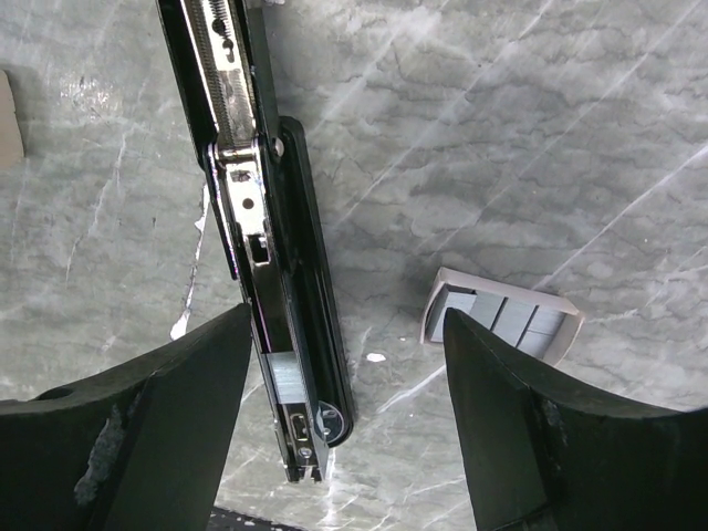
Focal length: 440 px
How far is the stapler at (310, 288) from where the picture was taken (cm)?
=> roughly 16.5 cm
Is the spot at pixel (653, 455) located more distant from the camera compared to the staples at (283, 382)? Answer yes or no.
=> no
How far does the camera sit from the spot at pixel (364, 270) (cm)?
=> roughly 17.5 cm
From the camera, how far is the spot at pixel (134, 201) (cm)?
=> roughly 16.6 cm
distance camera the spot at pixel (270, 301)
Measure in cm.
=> roughly 15.1 cm
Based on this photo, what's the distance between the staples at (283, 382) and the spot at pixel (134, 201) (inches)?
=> roughly 3.5 in
